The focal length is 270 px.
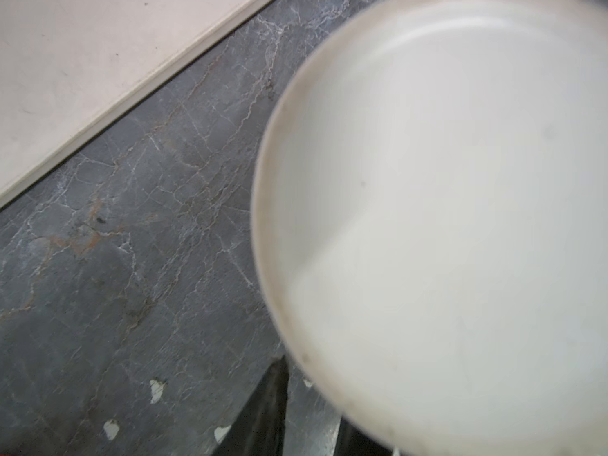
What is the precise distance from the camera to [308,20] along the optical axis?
15.5cm

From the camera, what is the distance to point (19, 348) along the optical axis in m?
0.177

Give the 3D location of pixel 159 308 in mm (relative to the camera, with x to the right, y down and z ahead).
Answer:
(-76, 40, 161)

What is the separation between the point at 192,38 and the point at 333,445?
0.219 meters

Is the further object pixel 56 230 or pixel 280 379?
pixel 56 230

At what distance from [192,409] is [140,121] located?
5.96 inches

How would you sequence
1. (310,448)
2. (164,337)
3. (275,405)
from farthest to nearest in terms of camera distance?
1. (164,337)
2. (310,448)
3. (275,405)

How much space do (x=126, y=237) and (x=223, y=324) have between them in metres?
0.073

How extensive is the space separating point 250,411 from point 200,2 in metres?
0.198

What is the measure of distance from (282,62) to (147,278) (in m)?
0.135

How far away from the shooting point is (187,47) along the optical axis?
0.162m

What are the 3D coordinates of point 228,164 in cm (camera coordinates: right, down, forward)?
(-4.1, -3.3, 15.9)

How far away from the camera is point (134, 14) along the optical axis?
175mm

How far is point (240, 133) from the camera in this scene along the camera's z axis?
0.520 feet

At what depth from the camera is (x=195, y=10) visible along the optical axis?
167 mm

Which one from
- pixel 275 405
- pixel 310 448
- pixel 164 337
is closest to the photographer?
pixel 275 405

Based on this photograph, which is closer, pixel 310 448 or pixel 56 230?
pixel 310 448

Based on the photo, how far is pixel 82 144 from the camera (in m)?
0.178

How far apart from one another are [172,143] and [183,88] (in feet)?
0.101

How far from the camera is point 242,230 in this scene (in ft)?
0.505

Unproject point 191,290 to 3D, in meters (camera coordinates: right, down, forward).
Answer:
(-0.058, 0.031, 0.157)

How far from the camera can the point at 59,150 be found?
0.171 metres
